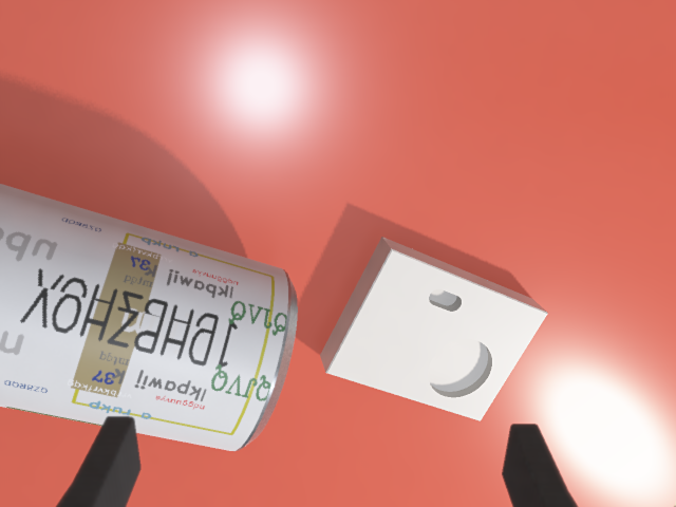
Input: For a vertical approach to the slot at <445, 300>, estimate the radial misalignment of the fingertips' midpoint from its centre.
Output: 8 cm
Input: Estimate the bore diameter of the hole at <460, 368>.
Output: 3 cm
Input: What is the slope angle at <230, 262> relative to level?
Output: 88°
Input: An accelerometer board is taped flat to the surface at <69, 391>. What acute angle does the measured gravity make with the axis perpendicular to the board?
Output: 13°
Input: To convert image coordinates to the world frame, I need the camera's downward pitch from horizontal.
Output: 65°
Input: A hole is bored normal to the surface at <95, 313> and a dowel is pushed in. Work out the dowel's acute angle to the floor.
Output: 59°
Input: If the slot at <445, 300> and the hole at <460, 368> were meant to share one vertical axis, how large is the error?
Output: 4 cm
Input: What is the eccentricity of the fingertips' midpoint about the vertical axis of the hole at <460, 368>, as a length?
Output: 10 cm
